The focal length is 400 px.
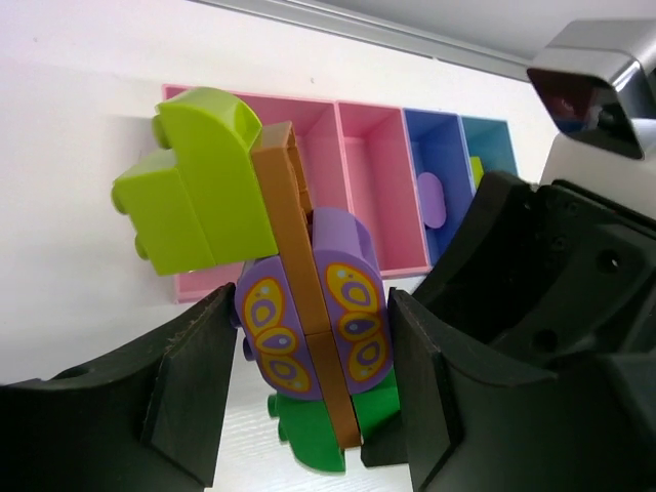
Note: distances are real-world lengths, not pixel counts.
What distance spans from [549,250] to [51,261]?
34.5cm

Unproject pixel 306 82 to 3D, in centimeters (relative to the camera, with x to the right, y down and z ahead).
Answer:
(-2.8, -18.4, 44.9)

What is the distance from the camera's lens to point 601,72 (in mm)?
125

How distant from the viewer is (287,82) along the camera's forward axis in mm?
438

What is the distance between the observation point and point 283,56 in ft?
1.452

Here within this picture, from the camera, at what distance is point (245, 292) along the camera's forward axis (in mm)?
126

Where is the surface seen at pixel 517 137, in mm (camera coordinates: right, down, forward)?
(269, -157, 579)

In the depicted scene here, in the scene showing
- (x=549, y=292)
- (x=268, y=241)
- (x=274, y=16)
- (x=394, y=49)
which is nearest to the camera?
(x=268, y=241)

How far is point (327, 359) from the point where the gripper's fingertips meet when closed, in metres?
0.025

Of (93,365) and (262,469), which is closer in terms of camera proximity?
(93,365)

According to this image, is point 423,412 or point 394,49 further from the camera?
point 394,49

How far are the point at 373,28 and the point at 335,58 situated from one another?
0.297ft

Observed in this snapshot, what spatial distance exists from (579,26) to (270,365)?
16.1 centimetres

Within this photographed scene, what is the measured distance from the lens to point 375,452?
15.1 centimetres

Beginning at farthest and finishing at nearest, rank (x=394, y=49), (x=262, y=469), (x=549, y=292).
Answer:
(x=394, y=49) → (x=262, y=469) → (x=549, y=292)

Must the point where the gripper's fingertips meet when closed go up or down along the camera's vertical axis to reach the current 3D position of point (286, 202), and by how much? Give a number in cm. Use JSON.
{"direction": "up", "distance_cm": 3.1}

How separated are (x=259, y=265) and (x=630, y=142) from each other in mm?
134

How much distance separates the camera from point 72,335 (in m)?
0.310

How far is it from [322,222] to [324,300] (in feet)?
0.093

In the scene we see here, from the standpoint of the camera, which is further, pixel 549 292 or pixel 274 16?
pixel 274 16

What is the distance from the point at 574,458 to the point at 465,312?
0.489 ft

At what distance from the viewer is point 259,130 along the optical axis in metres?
0.126

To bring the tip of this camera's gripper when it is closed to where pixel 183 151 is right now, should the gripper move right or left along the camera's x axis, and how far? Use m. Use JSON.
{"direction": "left", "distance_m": 0.033}

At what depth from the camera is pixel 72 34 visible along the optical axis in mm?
356

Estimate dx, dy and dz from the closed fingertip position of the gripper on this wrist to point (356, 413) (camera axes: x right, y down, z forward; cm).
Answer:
(1.6, 4.4, 0.0)

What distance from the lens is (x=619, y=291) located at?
12.0 centimetres

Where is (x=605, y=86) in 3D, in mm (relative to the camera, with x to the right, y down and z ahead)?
(86, -50, 125)
